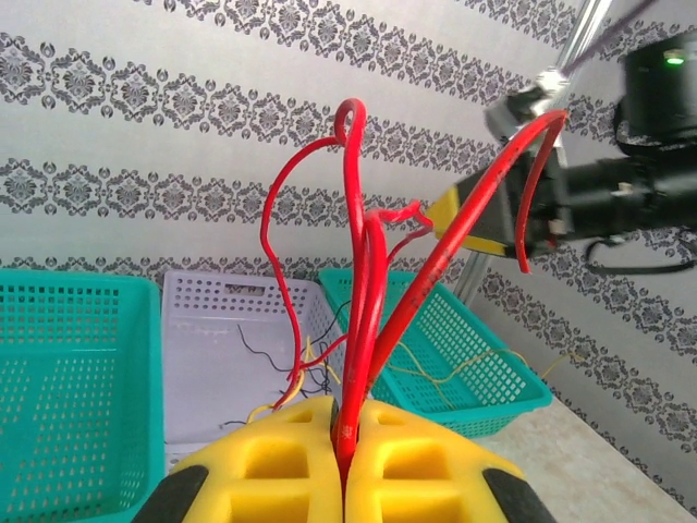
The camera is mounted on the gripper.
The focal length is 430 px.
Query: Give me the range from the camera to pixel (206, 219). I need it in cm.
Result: Pixel (206, 219) sits about 65.7 cm away.
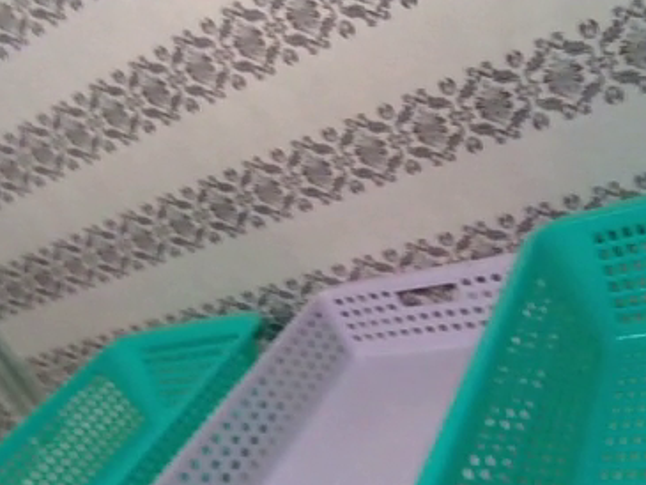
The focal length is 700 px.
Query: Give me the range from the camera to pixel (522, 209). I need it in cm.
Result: Pixel (522, 209) sits about 61.1 cm away.
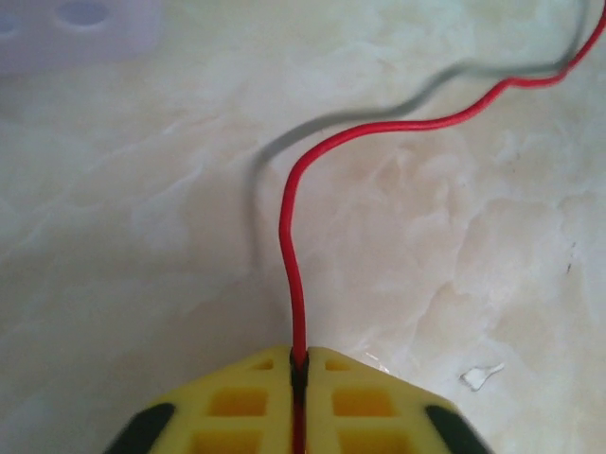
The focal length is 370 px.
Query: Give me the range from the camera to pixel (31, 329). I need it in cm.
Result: Pixel (31, 329) sits about 8.1 cm away.
